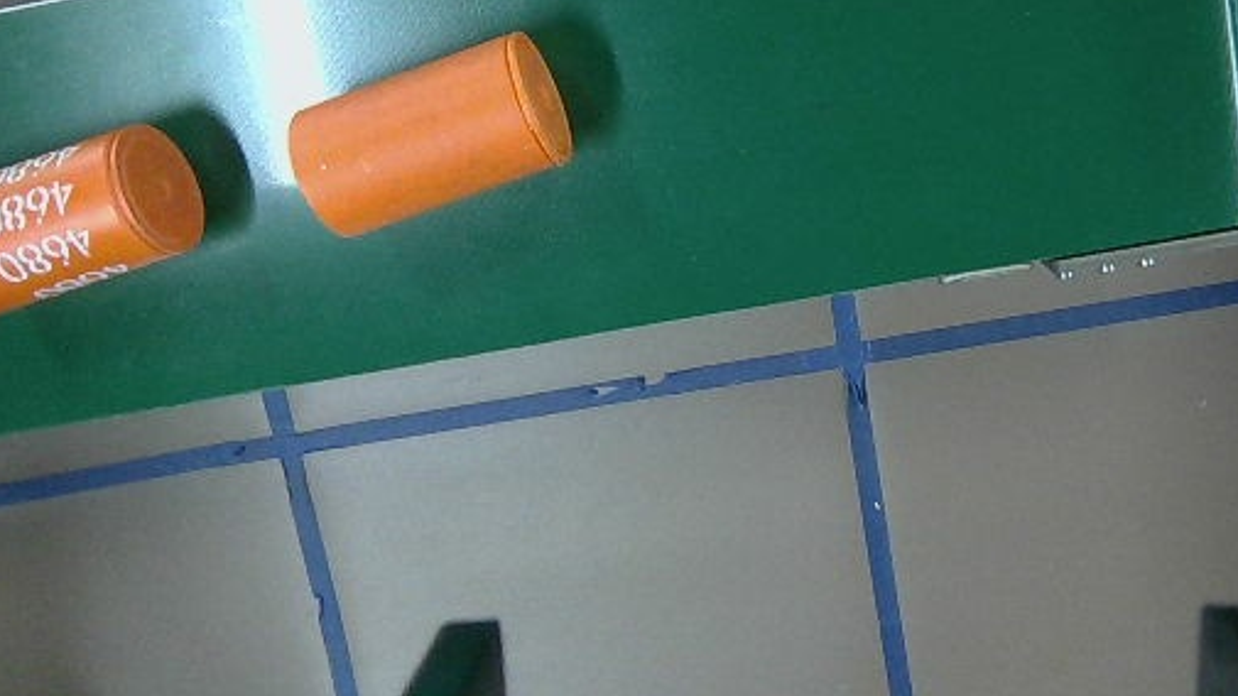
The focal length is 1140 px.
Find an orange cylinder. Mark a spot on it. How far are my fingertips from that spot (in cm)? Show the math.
Where the fingertips would meet: at (843, 638), depth ~ 16.0 cm
Orange cylinder: at (420, 140), depth ~ 36.7 cm
Ahead = object depth - fingertip depth = 36.7 - 16.0 = 20.7 cm
Right of the fingertips ~ -12.1 cm
Down from the fingertips ~ -8.6 cm
Distance = sqrt(ahead**2 + right**2 + down**2) = sqrt(20.7**2 + (-12.1)**2 + (-8.6)**2) = 25.5 cm
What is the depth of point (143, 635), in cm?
50.7
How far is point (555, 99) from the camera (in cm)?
38.1
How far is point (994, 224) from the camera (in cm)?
39.3
